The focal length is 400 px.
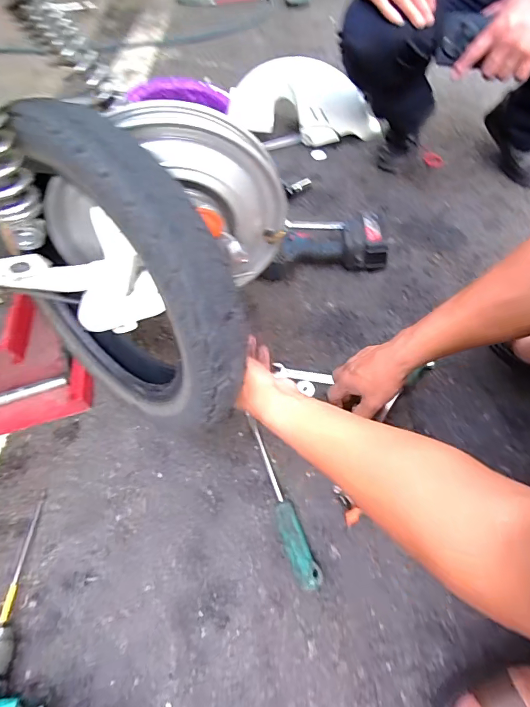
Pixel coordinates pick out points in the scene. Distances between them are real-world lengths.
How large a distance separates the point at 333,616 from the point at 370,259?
0.51m

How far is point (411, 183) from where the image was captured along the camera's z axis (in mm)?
874

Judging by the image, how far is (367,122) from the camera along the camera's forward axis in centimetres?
97.1

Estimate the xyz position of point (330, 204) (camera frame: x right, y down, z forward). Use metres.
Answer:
(0.156, -0.355, 0.870)

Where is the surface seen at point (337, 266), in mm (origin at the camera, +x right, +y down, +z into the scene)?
(148, -181, 768)

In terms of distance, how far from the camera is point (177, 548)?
0.59 metres

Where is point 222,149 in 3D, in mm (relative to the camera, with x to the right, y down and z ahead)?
(-46, -227, 407)

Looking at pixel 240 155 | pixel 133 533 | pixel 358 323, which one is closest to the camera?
pixel 240 155

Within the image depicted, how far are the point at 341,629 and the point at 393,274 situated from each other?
534mm

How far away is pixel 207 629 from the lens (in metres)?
0.55

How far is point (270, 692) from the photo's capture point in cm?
51.6

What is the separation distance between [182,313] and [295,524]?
0.36m

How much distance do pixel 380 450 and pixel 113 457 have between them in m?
0.44

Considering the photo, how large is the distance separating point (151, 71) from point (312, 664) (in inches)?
67.46

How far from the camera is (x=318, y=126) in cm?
93.6

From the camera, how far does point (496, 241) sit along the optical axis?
754 mm

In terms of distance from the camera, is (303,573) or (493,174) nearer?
(303,573)

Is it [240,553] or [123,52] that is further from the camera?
[123,52]

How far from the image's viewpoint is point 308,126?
0.93 meters

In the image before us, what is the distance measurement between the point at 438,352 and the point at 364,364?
0.315ft

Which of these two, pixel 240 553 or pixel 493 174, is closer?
pixel 240 553

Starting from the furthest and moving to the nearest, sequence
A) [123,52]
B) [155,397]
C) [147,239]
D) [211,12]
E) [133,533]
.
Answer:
[211,12], [123,52], [133,533], [155,397], [147,239]

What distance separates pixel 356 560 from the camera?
55.4cm
